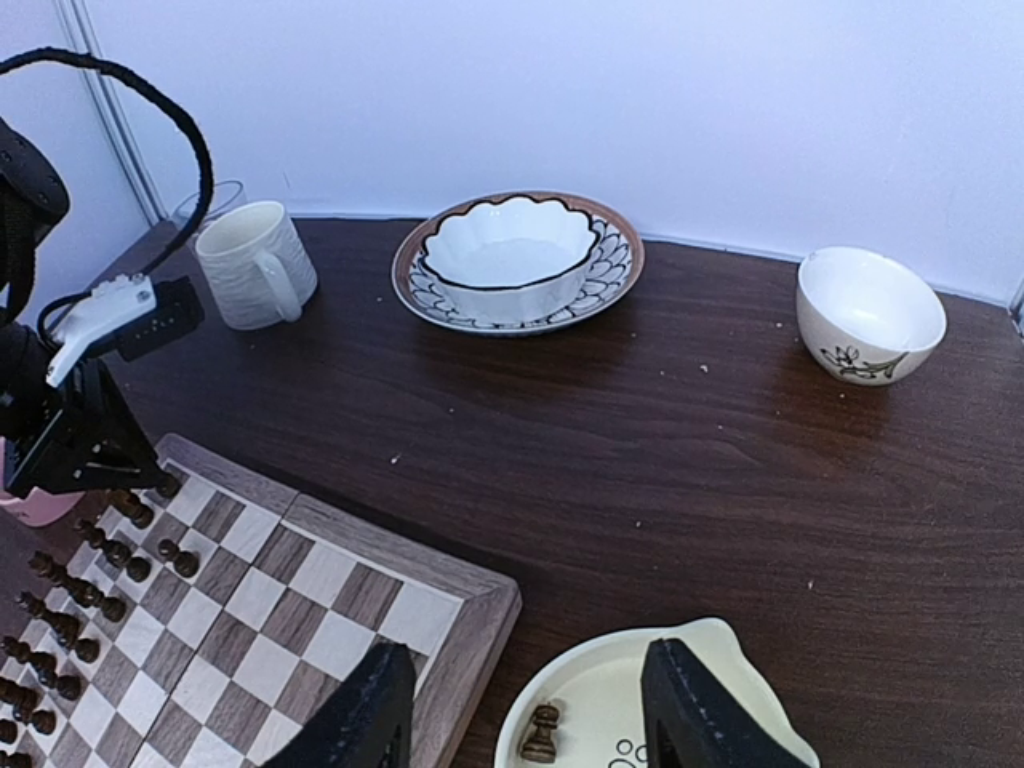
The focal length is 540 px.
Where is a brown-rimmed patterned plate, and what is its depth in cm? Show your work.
Location: (616, 264)
Opposite edges: (392, 264), (642, 264)
Size in the image = 642 - 392 = 250 px
Real size ≈ 20.4 cm
Distance from the camera = focal length * real size / size in the image = 540 * 20.4 / 250 = 44.1 cm
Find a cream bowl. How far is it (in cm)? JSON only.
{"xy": [869, 316], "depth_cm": 36.5}
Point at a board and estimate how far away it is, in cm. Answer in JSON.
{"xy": [226, 656], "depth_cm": 23.1}
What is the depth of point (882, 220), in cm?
42.5
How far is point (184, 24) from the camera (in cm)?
47.6
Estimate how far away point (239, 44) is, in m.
0.484
